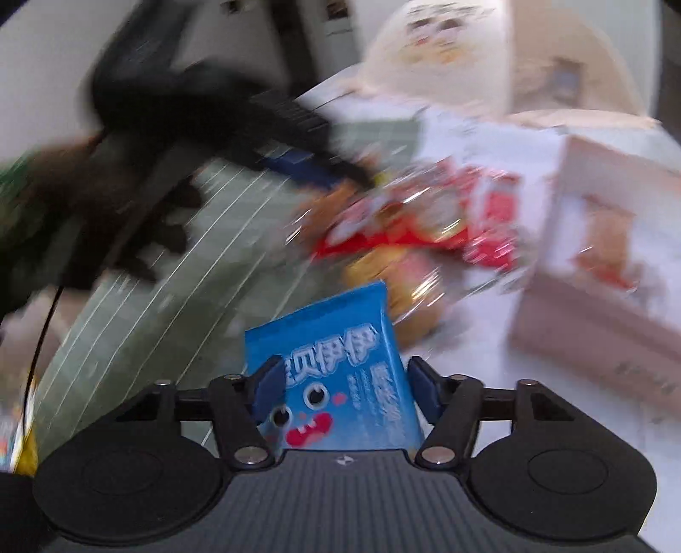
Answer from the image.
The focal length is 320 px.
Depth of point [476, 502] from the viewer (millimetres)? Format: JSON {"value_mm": 42}
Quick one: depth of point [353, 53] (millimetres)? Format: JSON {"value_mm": 3072}
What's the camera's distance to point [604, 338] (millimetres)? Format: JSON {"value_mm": 121}
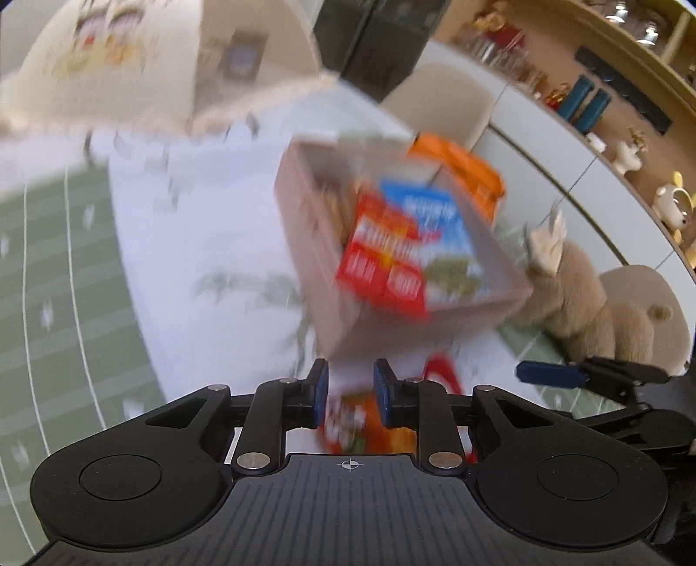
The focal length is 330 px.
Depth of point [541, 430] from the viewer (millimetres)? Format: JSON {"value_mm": 63}
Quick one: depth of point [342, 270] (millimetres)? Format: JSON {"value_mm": 192}
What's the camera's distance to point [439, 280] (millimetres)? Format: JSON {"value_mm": 269}
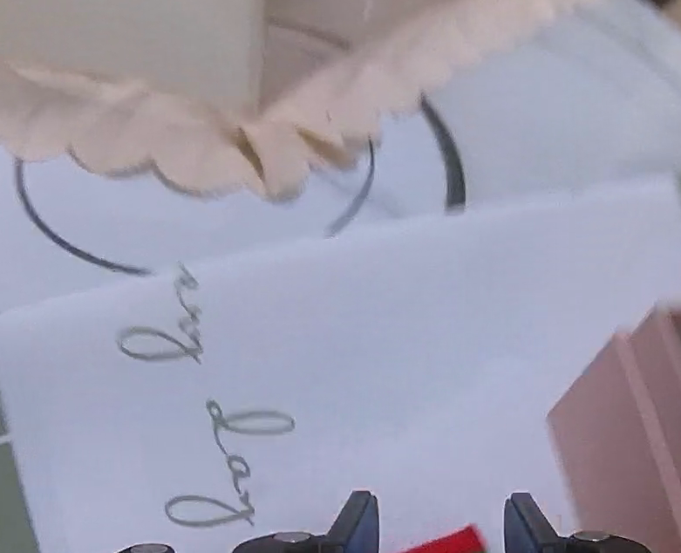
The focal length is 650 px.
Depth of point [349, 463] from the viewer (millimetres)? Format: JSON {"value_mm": 190}
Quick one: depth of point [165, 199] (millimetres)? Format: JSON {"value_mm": 251}
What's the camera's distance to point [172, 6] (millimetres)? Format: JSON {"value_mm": 258}
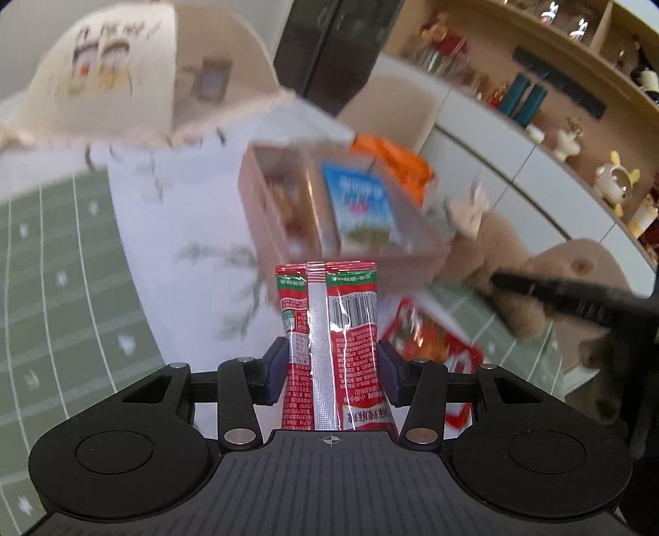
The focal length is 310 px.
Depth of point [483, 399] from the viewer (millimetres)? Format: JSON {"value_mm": 72}
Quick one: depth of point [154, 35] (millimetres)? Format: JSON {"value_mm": 341}
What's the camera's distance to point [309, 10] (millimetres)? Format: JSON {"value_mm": 1351}
